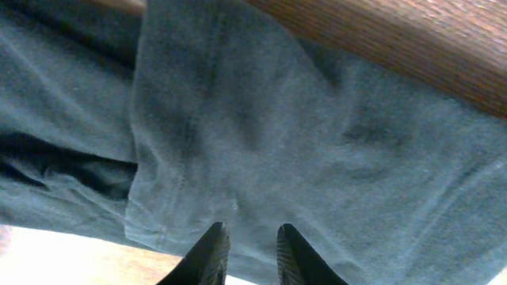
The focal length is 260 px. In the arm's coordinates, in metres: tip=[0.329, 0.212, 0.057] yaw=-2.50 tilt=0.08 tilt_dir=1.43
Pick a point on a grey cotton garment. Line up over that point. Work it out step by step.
Grey cotton garment: at (231, 123)
Where the gripper would land: (257, 151)
Error right in the image ~ -0.015 m
Error up in the image ~ 0.017 m
Image right, in the arm's axes = (cos(yaw), sin(yaw)) = (cos(-2.50), sin(-2.50)) = (-0.801, -0.598)
Image up, in the arm's axes = (-sin(yaw), cos(yaw)) = (0.598, -0.801)
Move = error right * image right + error up * image up = -0.015 * (-0.801, -0.598) + 0.017 * (0.598, -0.801) = (0.022, -0.005) m
Goal = tip + move = (0.329, 0.212) + (0.022, -0.005) = (0.351, 0.207) m
Distance to move = sqrt(0.022**2 + (-0.005)**2) = 0.023 m
Already lined up (within 0.02 m)? 0.023 >= 0.02, so no
